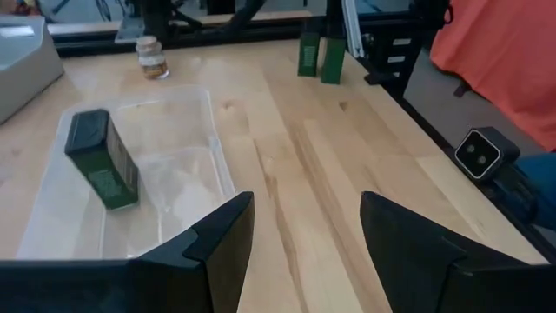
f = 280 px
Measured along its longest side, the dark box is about 9.6 centimetres.
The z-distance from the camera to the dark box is 23.8 centimetres.
